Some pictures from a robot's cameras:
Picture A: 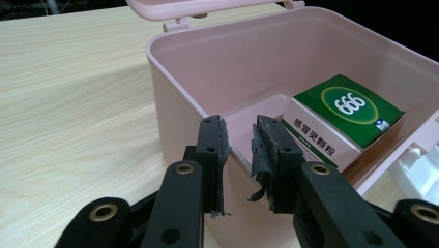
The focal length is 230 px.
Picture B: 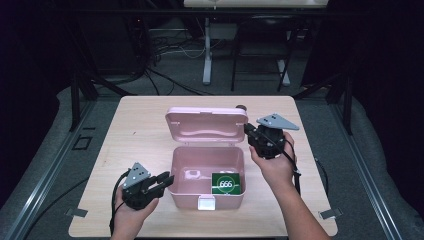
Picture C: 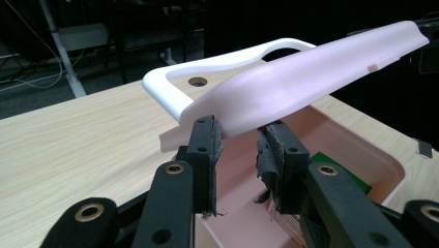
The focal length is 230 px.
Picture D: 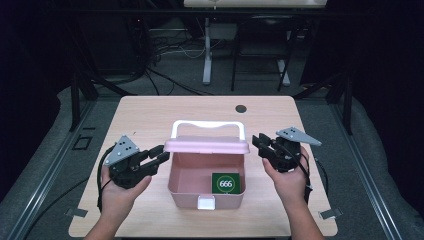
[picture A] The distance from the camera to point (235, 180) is 3.9 inches.
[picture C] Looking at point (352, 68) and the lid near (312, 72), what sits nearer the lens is the lid near (312, 72).
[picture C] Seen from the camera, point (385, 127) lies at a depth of 19.4 inches.
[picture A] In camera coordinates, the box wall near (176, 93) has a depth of 4.7 inches.
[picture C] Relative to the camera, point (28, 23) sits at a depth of 57.5 inches.
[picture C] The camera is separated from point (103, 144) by 15.7 inches.
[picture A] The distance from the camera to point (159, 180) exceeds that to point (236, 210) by 4.1 inches.
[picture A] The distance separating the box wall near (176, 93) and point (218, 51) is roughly 4.2 inches.
